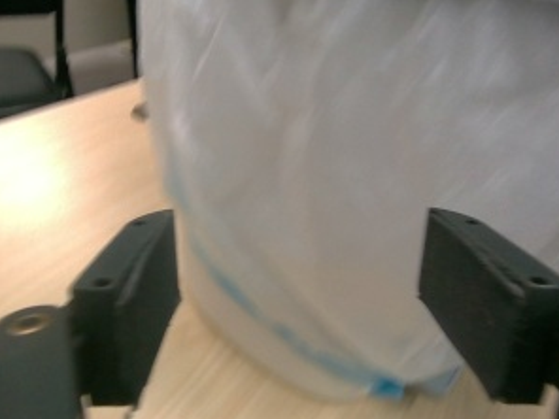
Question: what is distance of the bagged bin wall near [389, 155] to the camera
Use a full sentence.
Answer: The bagged bin wall near [389, 155] lies at roughly 0.14 m from the camera.

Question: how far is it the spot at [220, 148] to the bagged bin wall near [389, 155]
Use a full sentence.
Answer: A string stretched from the spot at [220, 148] to the bagged bin wall near [389, 155] would measure 0.06 m.

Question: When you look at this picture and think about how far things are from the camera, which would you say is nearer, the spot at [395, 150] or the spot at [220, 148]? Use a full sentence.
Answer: Of the spot at [395, 150] and the spot at [220, 148], the camera is closer to the spot at [395, 150].

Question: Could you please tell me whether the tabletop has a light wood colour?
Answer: Yes, the tabletop is a light wood colour.

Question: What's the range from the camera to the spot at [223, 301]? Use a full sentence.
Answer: The z-distance from the camera to the spot at [223, 301] is 0.27 m.

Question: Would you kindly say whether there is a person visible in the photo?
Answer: No, there is no person visible in the photo.

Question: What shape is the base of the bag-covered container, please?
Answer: Rounded, like a curved rim.

